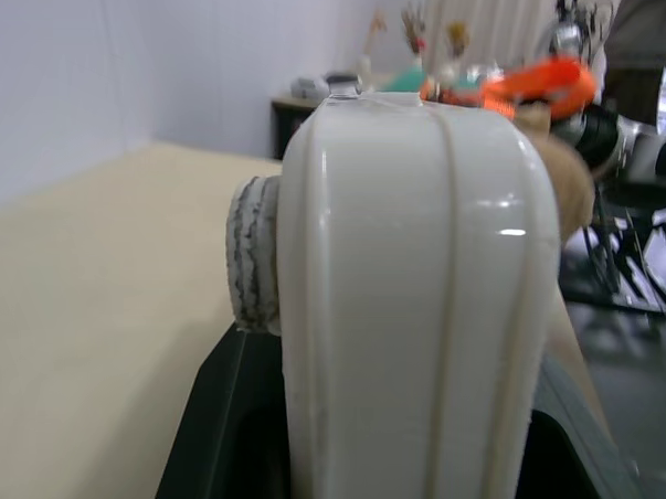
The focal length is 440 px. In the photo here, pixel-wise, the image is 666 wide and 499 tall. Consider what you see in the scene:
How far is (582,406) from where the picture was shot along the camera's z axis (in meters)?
0.070

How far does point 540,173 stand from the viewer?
0.211 feet

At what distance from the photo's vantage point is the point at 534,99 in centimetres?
26.9

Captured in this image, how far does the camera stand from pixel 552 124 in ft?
0.935

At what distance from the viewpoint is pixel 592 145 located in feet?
1.002

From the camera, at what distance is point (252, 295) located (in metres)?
0.063

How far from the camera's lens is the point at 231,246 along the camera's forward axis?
0.064 m

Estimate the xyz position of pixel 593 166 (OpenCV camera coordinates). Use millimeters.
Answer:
(190, -61, 313)

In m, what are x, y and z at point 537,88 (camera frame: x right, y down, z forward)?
(0.127, -0.100, 0.267)

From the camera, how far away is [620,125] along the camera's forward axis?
0.317 meters

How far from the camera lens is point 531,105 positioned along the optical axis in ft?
0.876
